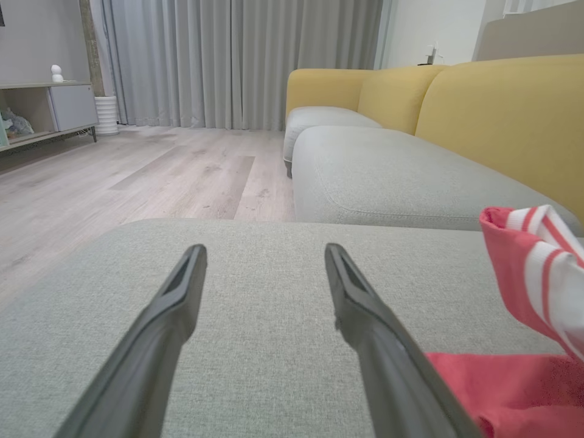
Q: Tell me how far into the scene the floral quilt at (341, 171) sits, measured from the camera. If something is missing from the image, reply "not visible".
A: not visible
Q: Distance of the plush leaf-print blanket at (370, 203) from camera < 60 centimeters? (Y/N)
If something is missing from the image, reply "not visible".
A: not visible
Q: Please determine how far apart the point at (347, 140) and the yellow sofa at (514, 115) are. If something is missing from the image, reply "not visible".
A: Roughly 49.3 centimeters in a straight line.
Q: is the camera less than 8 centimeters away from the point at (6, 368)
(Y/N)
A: N
